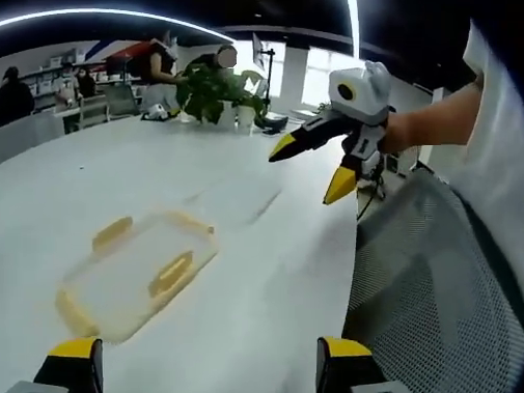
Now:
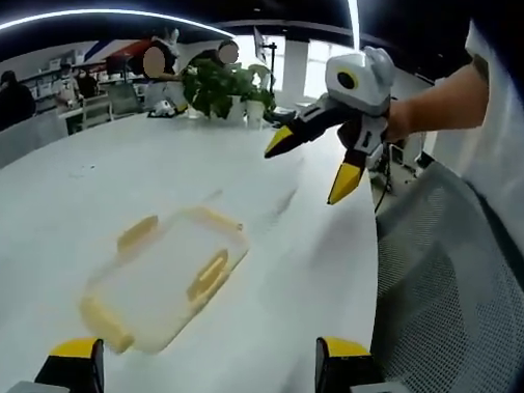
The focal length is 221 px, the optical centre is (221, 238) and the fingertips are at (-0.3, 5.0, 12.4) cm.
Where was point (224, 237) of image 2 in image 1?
[194, 239]
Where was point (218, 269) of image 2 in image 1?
[180, 269]
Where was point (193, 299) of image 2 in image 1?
[154, 296]
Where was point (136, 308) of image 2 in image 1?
[104, 302]
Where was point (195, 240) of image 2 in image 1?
[166, 240]
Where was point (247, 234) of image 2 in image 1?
[217, 237]
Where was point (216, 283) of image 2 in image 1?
[178, 283]
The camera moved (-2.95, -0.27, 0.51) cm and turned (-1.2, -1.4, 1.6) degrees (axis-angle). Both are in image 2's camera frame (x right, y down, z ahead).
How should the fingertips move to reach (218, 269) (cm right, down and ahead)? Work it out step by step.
In image 1: (180, 269)
Lens distortion: small
With the camera's turn undone = (180, 269) rotated by (1.2, 1.4, -1.6) degrees = (186, 265)
Disparity in x = 186 − 218 = -32 px
Pixels from centre = 186 − 221 = -35 px
Depth = (focal length × move right − pixels from centre × move ahead) ÷ disparity = (221 × (-2.95) − (-35) × 0.51) ÷ (-32) = (-651.95 − (-17.85)) ÷ (-32) = -634.1 ÷ (-32) = 19.8 cm
Right of the camera = (x − centre x) × depth ÷ focal length = (218 − 221) × 19.8 ÷ 221 = -0.3 cm
Down from the camera = (y − centre y) × depth ÷ focal length = (269 − 238) × 19.8 ÷ 221 = 2.8 cm
Offset = (right, down, depth) − fingertips = (-0.3, 2.8, 19.8) − (-0.3, 5.0, 12.4) = (0.0, -2.2, 7.4) cm
If I closed now, would that point be between the fingertips? no
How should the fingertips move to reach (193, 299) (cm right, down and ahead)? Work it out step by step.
In image 1: (154, 296)
Lens distortion: too large to triangulate
Depth by eye ≈ 18.5 cm
Right of the camera = (x − centre x) × depth ÷ focal length = (193 − 221) × 18.5 ÷ 221 = -2.3 cm
Down from the camera = (y − centre y) × depth ÷ focal length = (299 − 238) × 18.5 ÷ 221 = 5.1 cm
Offset = (right, down, depth) − fingertips = (-2.3, 5.1, 18.5) − (-0.3, 5.0, 12.4) = (-2.0, 0.1, 6.1) cm
If I closed now, would that point be between the fingertips? no
